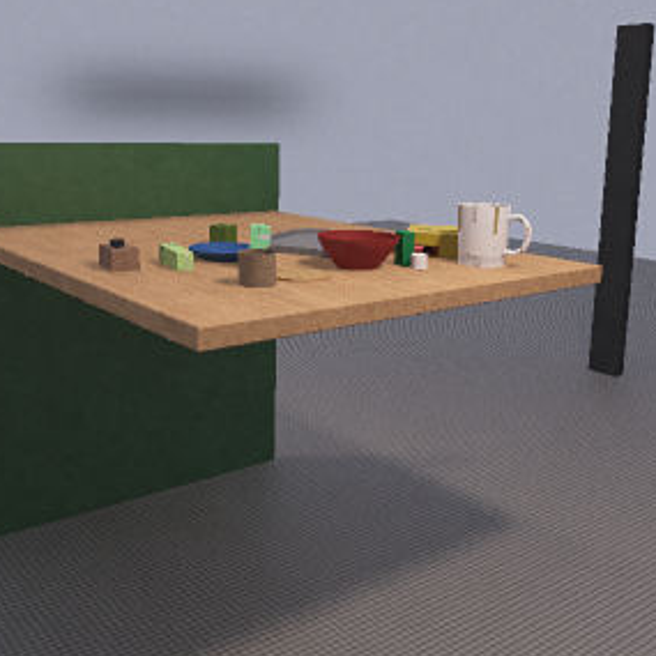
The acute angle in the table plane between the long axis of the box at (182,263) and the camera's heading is 28°.
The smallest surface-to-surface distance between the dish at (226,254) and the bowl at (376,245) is 4.1 inches.
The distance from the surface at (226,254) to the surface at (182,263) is 3.5 inches.
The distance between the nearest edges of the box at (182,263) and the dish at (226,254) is 1.0 inches.
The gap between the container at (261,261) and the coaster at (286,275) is 0.7 inches.
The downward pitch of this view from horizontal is 14°.
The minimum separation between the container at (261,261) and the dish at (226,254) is 5.5 inches.
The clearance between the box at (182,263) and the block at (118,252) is 2.0 inches.
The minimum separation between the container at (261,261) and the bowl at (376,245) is 5.1 inches.
